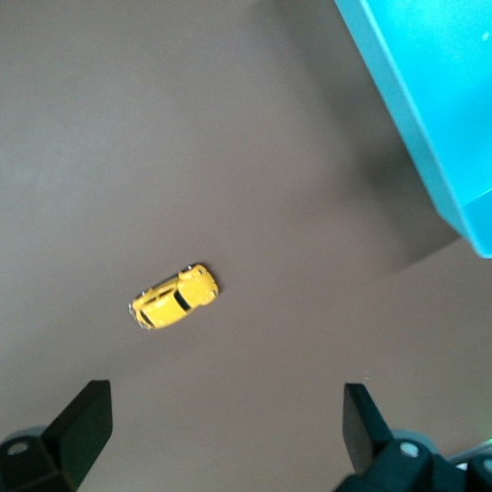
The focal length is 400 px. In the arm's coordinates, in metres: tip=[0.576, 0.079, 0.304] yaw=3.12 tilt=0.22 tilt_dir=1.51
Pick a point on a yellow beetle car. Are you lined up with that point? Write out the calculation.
Yellow beetle car: at (163, 304)
Going straight down, the gripper lands at: (247, 210)
Gap right in the image ≈ -0.099 m
Gap up in the image ≈ -0.104 m
Image right, in the arm's axes = (cos(yaw), sin(yaw)) = (cos(3.12), sin(3.12)) = (-1.000, 0.022)
Image up, in the arm's axes = (-sin(yaw), cos(yaw)) = (-0.022, -1.000)
Move = gap right × image right + gap up × image up = -0.099 × (-1.000, 0.022) + (-0.104) × (-0.022, -1.000) = (0.101, 0.102) m
New position = tip + move = (0.576, 0.079) + (0.101, 0.102) = (0.677, 0.181) m
Distance to move = √(0.101² + 0.102²) = 0.144 m
Lined up (within 0.02 m)? 0.144 ≥ 0.02, so no
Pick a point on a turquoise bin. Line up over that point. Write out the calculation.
Turquoise bin: at (479, 77)
Going straight down, the gripper lands at: (247, 210)
Gap right in the image ≈ 0.244 m
Gap up in the image ≈ 0.139 m
Image right, in the arm's axes = (cos(yaw), sin(yaw)) = (cos(3.12), sin(3.12)) = (-1.000, 0.022)
Image up, in the arm's axes = (-sin(yaw), cos(yaw)) = (-0.022, -1.000)
Move = gap right × image right + gap up × image up = 0.244 × (-1.000, 0.022) + 0.139 × (-0.022, -1.000) = (-0.247, -0.134) m
New position = tip + move = (0.576, 0.079) + (-0.247, -0.134) = (0.329, -0.055) m
Distance to move = √((-0.247)² + (-0.134)²) = 0.281 m
Already lined up (within 0.02 m)? 0.281 ≥ 0.02, so no
